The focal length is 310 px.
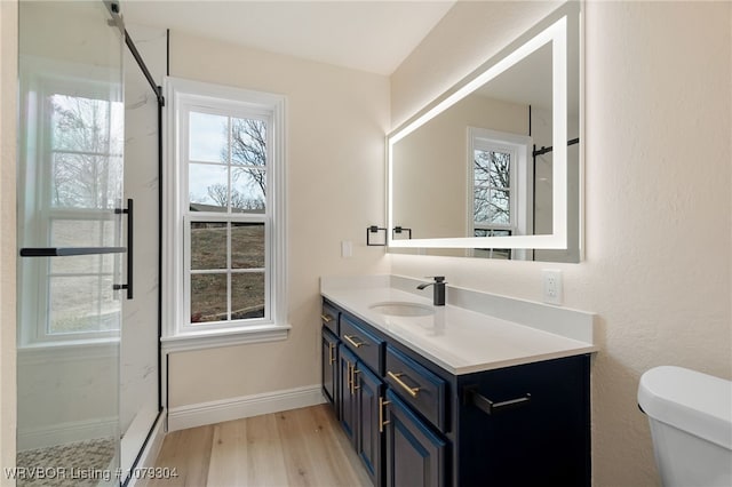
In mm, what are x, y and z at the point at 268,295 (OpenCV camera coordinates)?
(-702, 374, 2258)

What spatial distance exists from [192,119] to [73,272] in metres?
1.37

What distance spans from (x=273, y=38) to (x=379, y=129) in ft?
3.08

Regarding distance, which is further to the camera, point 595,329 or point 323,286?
point 323,286

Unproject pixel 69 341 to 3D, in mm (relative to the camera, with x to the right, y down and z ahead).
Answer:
(-1101, 363, 1167)

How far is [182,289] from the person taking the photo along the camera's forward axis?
206 centimetres

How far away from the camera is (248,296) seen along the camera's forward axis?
2.22m

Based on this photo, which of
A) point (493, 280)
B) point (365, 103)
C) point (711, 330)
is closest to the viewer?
point (711, 330)

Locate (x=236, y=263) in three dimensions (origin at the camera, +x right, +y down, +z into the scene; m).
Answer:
(-0.90, 0.14, 2.19)

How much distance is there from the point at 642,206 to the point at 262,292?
82.5 inches

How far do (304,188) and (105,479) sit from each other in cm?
178

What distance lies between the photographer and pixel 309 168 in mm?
2277

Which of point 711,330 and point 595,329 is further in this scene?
point 595,329

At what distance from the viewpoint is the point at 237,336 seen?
2104 millimetres

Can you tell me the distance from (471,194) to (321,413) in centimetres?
175

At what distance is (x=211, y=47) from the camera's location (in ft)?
6.82

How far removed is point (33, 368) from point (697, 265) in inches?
79.0

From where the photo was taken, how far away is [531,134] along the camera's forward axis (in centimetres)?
130

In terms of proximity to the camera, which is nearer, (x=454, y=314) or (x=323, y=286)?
(x=454, y=314)

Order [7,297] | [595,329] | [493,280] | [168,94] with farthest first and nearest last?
[168,94] → [493,280] → [595,329] → [7,297]

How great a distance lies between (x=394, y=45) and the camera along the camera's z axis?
212cm

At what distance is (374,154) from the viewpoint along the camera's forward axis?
2471 millimetres

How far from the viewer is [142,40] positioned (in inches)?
76.6
